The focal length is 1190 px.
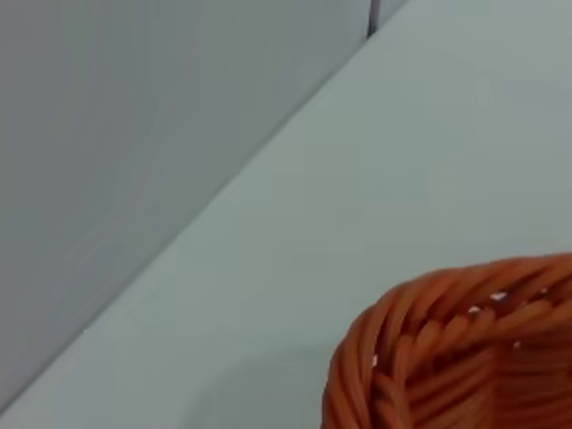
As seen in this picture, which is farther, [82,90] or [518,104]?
[518,104]

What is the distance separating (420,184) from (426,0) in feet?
0.244

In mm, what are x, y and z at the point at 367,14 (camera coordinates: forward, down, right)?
(384, -64, 26)

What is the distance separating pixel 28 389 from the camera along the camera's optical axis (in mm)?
317

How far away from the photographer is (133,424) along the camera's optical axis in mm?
310

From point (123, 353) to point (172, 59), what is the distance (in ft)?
0.276

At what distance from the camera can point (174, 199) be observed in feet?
1.096

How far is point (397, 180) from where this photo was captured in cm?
35.6

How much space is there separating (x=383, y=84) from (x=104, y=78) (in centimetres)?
13.0

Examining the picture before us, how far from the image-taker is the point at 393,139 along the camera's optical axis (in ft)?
1.196

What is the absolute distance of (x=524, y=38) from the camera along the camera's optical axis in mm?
388

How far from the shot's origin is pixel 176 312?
32.9 cm

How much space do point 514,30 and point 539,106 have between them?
3.1 cm

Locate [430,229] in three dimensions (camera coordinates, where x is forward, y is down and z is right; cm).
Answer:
(34.7, 0.4, 4.1)

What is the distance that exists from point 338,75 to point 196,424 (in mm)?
126

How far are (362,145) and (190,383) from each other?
0.307 feet

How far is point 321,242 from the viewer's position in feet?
1.126

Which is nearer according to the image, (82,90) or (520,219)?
(82,90)

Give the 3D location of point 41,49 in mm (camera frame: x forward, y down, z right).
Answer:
(240, -34, -50)

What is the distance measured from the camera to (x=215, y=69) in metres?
0.313
